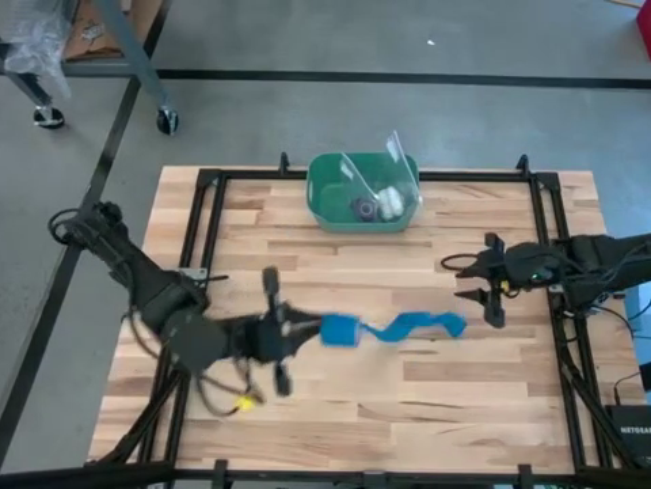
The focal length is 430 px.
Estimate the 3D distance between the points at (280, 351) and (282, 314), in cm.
7.5
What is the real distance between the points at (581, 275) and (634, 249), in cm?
9.8
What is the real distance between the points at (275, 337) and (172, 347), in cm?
11.9
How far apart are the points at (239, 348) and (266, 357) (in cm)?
6.5
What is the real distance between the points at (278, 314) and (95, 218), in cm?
30.9
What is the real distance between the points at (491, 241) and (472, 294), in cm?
11.0
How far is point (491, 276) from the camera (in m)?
0.756
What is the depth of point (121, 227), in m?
0.734
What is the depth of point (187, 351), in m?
0.501
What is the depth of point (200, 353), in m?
0.503
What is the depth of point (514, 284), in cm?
78.8
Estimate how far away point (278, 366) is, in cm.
62.4
